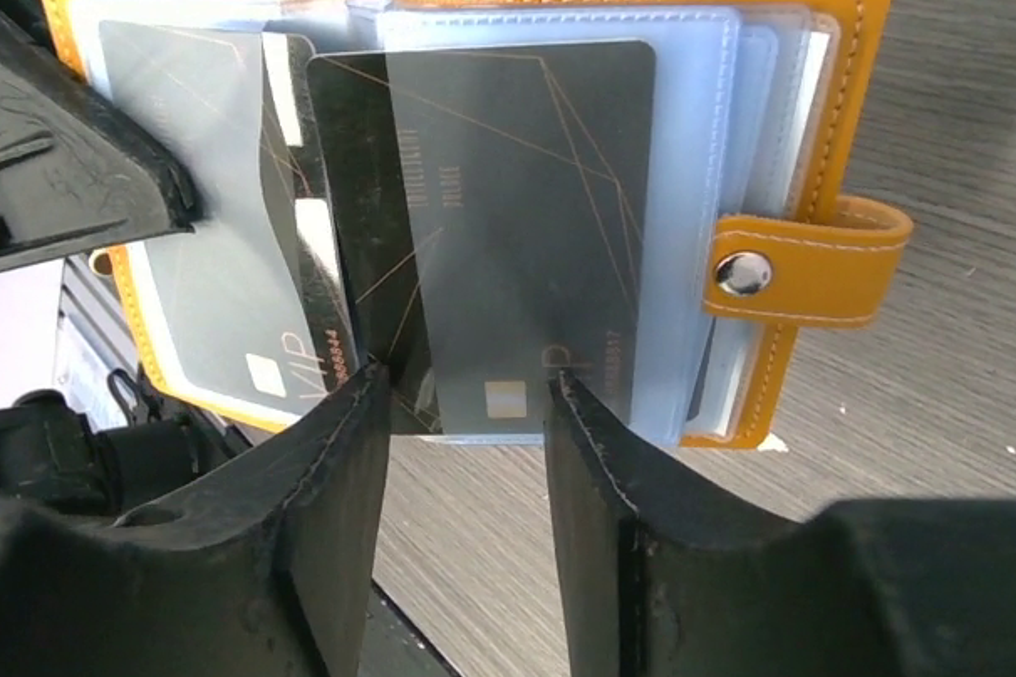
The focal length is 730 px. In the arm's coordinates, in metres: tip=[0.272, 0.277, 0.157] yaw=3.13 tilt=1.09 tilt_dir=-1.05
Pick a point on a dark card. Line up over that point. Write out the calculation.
Dark card: at (487, 141)
Spot straight below the gripper: (463, 383)
Offset right in the image ~ 0.023 m
Offset up in the image ~ 0.044 m
Image right, in the arm's axes = (cos(yaw), sin(yaw)) = (cos(3.13), sin(3.13)) = (-1.000, 0.012)
Image up, in the arm's axes = (-sin(yaw), cos(yaw)) = (-0.012, -1.000)
Move = offset right * image right + offset up * image up = 0.023 * (-1.000, 0.012) + 0.044 * (-0.012, -1.000) = (-0.024, -0.044) m
Goal = tip + move = (0.272, 0.277) + (-0.024, -0.044) = (0.248, 0.233) m
Length of the move = sqrt((-0.024)**2 + (-0.044)**2) = 0.050 m
Already lined up (within 0.02 m)? 0.050 >= 0.02, so no
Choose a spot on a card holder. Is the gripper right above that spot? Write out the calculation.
Card holder: at (807, 233)
Spot straight below the gripper: (463, 383)
Offset right in the image ~ 0.064 m
Offset up in the image ~ 0.029 m
Image right, in the arm's axes = (cos(yaw), sin(yaw)) = (cos(3.13), sin(3.13)) = (-1.000, 0.012)
Image up, in the arm's axes = (-sin(yaw), cos(yaw)) = (-0.012, -1.000)
Move = offset right * image right + offset up * image up = 0.064 * (-1.000, 0.012) + 0.029 * (-0.012, -1.000) = (-0.064, -0.028) m
Goal = tip + move = (0.272, 0.277) + (-0.064, -0.028) = (0.208, 0.249) m
Length of the move = sqrt((-0.064)**2 + (-0.028)**2) = 0.070 m
Lined up (within 0.02 m)? 0.070 >= 0.02, so no
